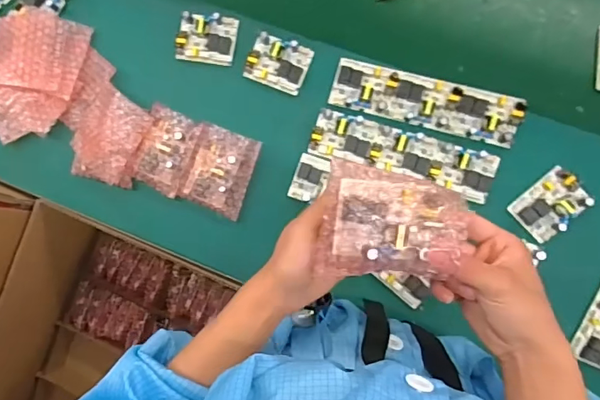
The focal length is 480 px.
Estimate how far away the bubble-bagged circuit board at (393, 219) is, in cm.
38.1
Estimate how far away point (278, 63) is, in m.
0.64
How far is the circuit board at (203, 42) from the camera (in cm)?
66.9
